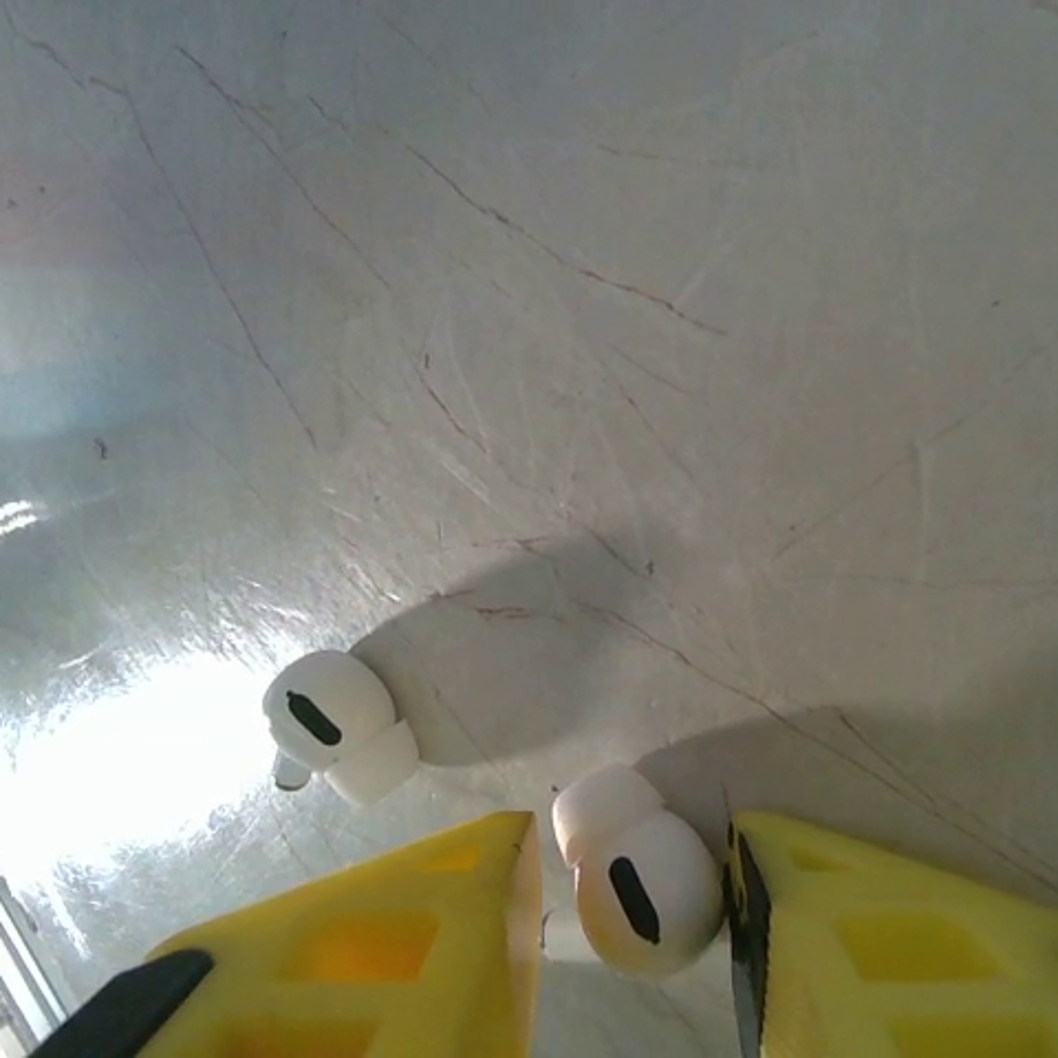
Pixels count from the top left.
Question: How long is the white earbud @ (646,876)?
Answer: 2.2 cm

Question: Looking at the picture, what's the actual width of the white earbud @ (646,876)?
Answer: 1.4 cm

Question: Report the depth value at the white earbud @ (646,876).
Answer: 8.7 cm

